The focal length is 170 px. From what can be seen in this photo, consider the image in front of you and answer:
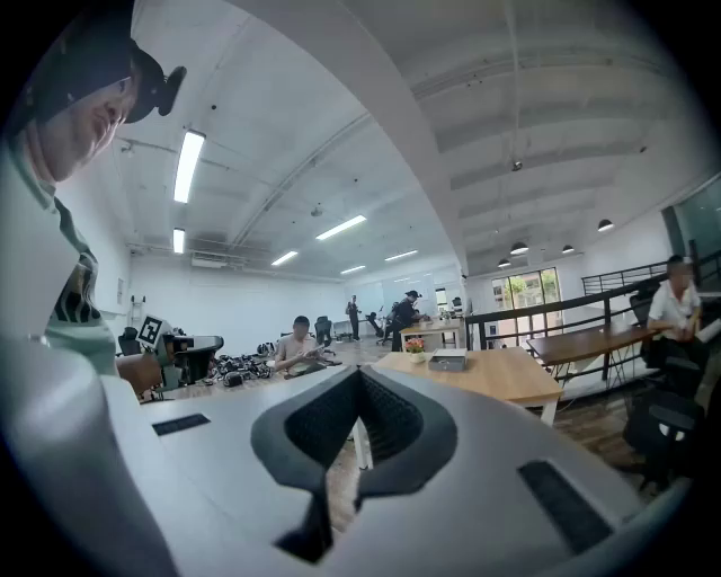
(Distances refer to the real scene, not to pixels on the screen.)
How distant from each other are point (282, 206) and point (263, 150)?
1.624 meters

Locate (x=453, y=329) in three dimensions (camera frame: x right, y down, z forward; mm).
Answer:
(1361, 699, 2353)

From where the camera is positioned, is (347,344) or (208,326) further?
(347,344)

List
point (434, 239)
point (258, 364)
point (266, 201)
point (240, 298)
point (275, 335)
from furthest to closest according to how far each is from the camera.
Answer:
point (434, 239), point (275, 335), point (240, 298), point (258, 364), point (266, 201)

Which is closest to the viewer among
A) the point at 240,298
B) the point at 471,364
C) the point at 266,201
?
the point at 471,364

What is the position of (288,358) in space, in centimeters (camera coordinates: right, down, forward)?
(-85.0, 85.3, 173.3)

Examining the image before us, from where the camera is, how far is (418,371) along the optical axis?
107.6 cm

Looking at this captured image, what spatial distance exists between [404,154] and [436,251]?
18.857ft

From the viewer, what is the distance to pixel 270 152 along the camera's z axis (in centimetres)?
178.3

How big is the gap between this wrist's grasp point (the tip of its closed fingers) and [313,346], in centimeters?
209.8

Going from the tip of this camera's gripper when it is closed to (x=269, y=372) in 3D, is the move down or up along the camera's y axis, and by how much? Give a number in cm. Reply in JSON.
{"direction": "down", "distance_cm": 182.9}

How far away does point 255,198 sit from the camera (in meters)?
2.620

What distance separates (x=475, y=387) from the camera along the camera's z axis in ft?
2.304

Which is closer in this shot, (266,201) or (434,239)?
(266,201)

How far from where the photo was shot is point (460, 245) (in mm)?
2846

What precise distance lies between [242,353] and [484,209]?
26.938 ft

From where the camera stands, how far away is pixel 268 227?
3907mm

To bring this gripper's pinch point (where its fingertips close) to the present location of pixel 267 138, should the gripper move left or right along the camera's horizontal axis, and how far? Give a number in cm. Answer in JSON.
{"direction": "left", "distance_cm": 120.1}

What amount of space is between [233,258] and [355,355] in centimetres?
437.6

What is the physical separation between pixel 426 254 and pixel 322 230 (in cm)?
387.2

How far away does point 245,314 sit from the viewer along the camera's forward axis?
176.36 inches

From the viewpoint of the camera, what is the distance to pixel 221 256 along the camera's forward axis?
3854mm

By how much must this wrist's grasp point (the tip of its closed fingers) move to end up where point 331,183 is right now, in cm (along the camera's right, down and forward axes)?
(-60.3, -196.2, 279.6)

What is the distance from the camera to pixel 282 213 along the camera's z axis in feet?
11.455

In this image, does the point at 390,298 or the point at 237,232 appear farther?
the point at 390,298

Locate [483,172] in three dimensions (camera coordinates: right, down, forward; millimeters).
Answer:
(2483, -2297, 2693)

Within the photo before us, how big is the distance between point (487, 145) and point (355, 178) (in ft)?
8.080
